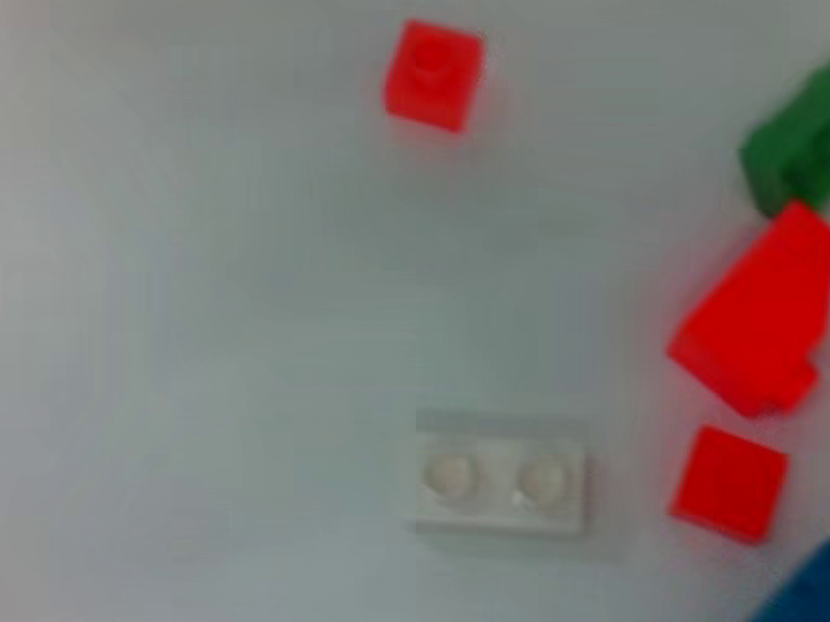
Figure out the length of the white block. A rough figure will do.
31 mm
